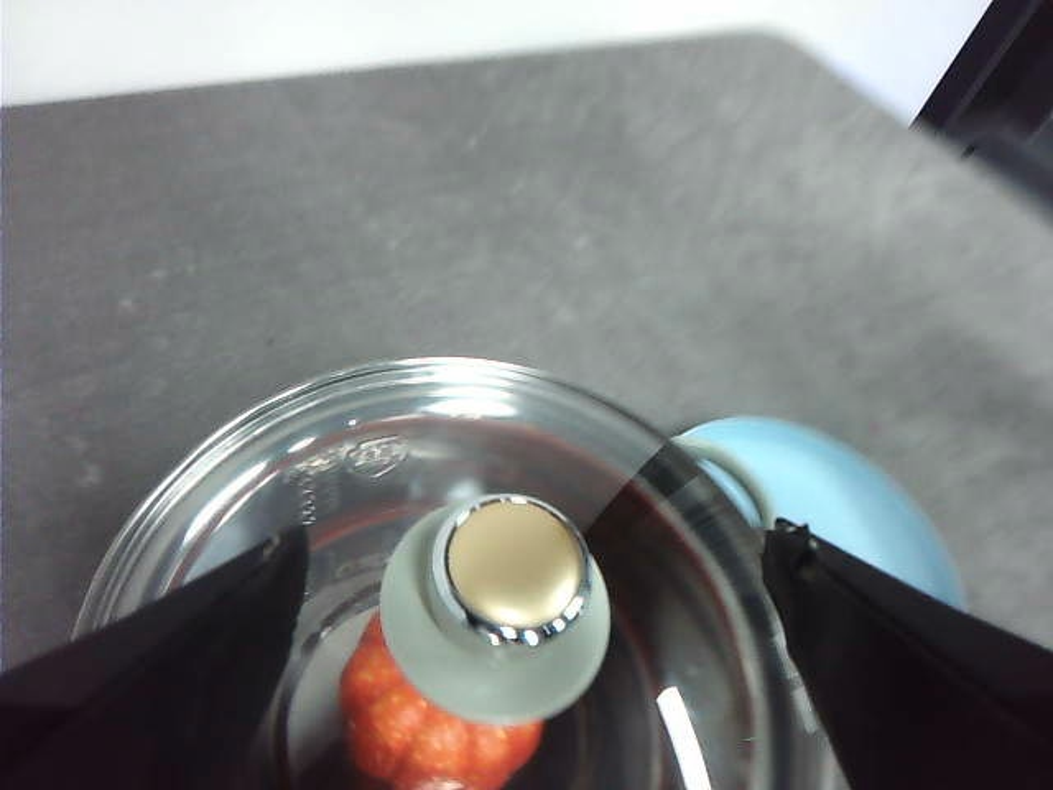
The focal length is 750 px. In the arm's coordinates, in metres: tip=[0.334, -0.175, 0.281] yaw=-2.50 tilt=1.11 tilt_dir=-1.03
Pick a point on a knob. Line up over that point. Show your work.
Knob: at (497, 608)
Where the gripper would land: (449, 774)
Error right in the picture ≈ 0.004 m
Error up in the picture ≈ 0.025 m
Picture right, in the arm's axes = (cos(yaw), sin(yaw)) = (cos(-2.50), sin(-2.50)) = (-0.801, -0.598)
Picture up, in the arm's axes = (-sin(yaw), cos(yaw)) = (0.598, -0.801)
Move = error right × picture right + error up × picture up = 0.004 × (-0.801, -0.598) + 0.025 × (0.598, -0.801) = (0.012, -0.022) m
Target = tip + move = (0.334, -0.175) + (0.012, -0.022) = (0.346, -0.197) m
Length of the move = √(0.012² + (-0.022)²) = 0.025 m
Lined up to begin with (within 0.02 m)? 0.025 ≥ 0.02, so no
